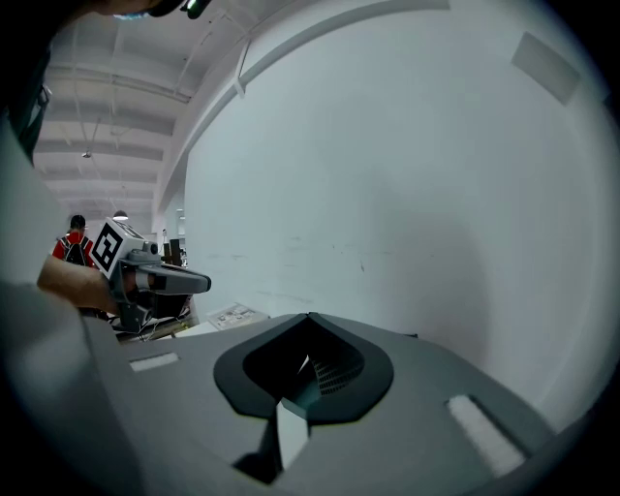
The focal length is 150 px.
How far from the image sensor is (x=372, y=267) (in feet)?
1.16

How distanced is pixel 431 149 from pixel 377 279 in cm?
35.2

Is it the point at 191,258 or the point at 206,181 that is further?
the point at 191,258

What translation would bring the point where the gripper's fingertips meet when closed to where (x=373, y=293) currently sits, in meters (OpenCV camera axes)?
(0.169, 0.074, 0.248)

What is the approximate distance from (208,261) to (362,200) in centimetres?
97.8

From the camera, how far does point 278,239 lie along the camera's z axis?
509mm

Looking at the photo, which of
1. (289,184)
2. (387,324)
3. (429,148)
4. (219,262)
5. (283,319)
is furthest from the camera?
(219,262)

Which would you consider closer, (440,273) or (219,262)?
(440,273)

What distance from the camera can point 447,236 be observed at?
10.21 inches

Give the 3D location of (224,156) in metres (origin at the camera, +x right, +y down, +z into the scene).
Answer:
(-0.506, -0.511, 0.700)

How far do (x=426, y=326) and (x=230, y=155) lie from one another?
1.08 meters

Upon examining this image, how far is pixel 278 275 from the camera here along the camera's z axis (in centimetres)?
52.1

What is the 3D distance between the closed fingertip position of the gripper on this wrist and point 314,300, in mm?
366

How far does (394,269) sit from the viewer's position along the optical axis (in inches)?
12.83

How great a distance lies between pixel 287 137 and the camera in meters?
0.46

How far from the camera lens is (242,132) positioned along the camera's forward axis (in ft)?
1.98

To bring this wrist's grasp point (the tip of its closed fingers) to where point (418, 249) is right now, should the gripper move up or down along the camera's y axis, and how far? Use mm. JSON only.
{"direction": "up", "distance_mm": 41}

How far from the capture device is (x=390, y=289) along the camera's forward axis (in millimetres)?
331

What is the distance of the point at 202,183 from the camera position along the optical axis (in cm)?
87.4

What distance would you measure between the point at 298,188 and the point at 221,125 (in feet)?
2.98

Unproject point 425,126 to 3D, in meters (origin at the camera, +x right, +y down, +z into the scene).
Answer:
(0.287, -0.296, 0.249)

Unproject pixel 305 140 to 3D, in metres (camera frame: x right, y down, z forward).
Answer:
(-0.019, -0.342, 0.425)

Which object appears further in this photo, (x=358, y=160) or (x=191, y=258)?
(x=191, y=258)

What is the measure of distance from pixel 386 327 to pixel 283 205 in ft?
1.61

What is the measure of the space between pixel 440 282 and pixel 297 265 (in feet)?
1.31

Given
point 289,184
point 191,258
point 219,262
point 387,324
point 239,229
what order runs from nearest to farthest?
point 387,324 < point 289,184 < point 239,229 < point 219,262 < point 191,258

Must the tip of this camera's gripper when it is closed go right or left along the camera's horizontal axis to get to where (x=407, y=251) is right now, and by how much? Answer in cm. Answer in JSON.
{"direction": "right", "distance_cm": 23.3}
